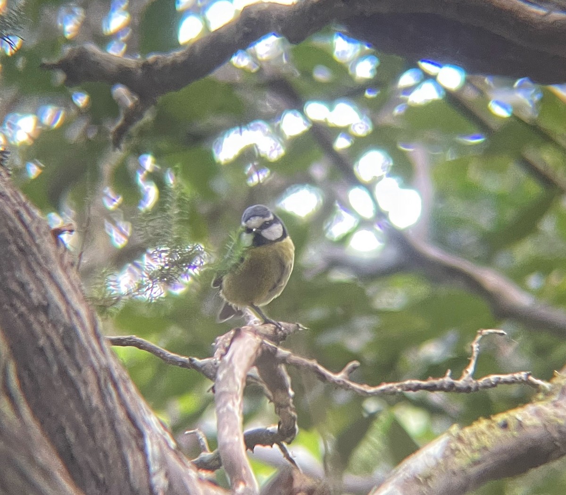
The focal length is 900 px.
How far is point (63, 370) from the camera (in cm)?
49.9
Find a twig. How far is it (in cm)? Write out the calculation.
Pixel: (413, 384)
Endpoints: (275, 357), (546, 384)
Span in the image = √((546 - 275)² + (384 - 357)²) = 272 px
Actual span ≈ 19.1 cm
Distance from the camera = focal length · actual span / span in the image = 900 · 19.1 / 272 = 63.2 cm
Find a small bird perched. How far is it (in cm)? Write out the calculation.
Pixel: (256, 265)
Endpoints: (239, 313), (272, 211)
Span in the image = √((272 - 239)² + (313 - 211)²) = 107 px
Actual span ≈ 9.1 cm
Distance from the camera = focal length · actual span / span in the image = 900 · 9.1 / 107 = 76.5 cm
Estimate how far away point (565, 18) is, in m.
0.667
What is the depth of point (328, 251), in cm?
98.6
